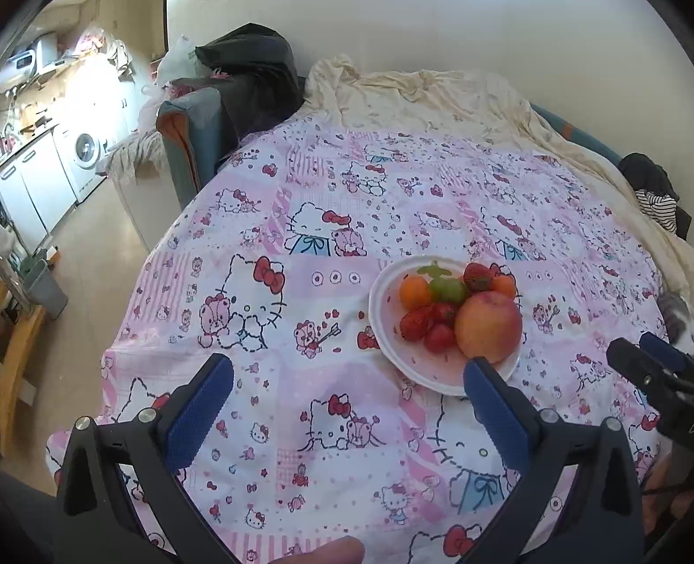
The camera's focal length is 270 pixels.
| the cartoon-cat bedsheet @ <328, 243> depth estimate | 353 millimeters |
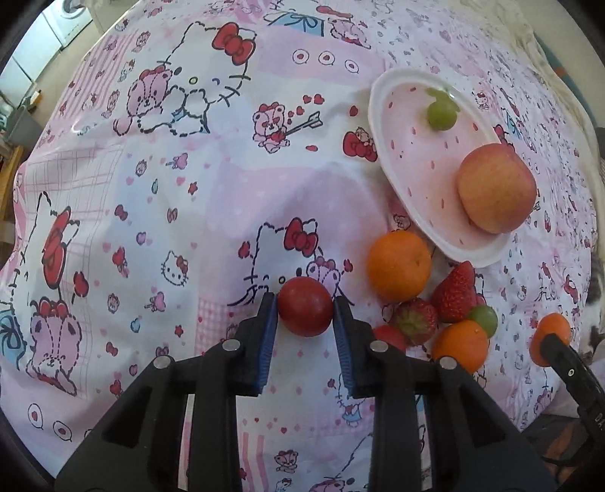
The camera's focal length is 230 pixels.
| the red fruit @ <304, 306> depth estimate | 111 millimeters |
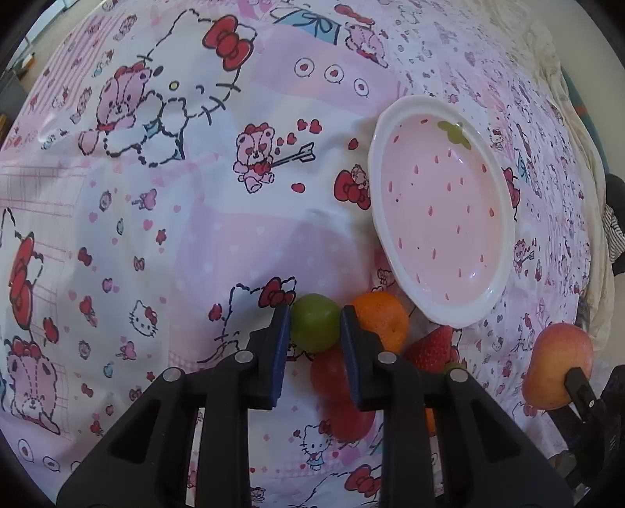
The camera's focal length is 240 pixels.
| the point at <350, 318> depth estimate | 107 millimeters |
